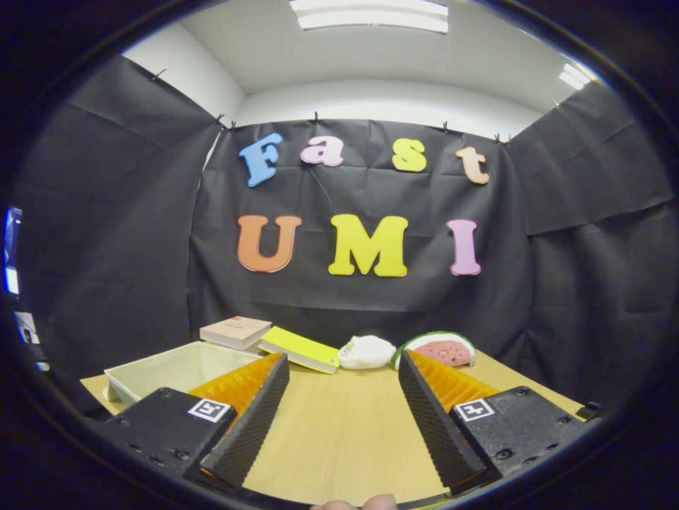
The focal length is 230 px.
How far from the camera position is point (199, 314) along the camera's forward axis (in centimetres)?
69.3

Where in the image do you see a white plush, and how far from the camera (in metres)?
(366, 353), 0.427 metres

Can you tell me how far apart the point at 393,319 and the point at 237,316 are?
50.9 centimetres

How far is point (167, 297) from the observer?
0.617 metres

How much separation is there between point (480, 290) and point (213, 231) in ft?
3.104

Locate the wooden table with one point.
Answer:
(340, 432)

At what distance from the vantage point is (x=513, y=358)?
58.0cm

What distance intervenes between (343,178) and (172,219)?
623mm

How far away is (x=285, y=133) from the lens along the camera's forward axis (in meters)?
0.753

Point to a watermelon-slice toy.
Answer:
(443, 348)

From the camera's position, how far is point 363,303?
26.16 inches

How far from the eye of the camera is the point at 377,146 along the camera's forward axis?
0.715 metres

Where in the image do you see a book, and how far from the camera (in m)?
[235, 332], 0.478 m

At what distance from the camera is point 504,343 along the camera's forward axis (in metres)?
0.611

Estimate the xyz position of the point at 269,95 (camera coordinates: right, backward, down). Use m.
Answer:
(-0.392, -0.902, -1.006)

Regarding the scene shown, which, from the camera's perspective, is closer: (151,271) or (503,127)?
(151,271)

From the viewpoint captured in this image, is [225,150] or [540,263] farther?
[225,150]

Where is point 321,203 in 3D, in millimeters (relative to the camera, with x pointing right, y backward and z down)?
(-58, -712, -188)

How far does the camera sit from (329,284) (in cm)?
68.0

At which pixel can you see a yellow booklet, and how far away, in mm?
(300, 349), 440 mm

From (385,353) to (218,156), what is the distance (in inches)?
37.74
